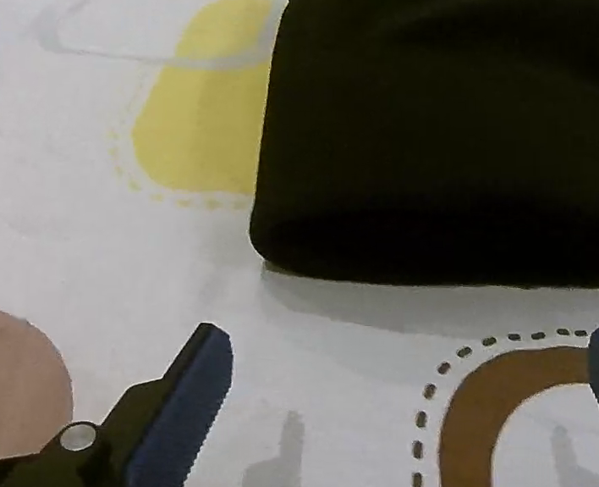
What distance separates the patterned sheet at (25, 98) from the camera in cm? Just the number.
25.1

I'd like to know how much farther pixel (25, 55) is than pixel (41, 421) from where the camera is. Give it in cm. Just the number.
12.2

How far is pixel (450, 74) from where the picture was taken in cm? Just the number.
22.6

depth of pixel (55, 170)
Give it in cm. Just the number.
22.2

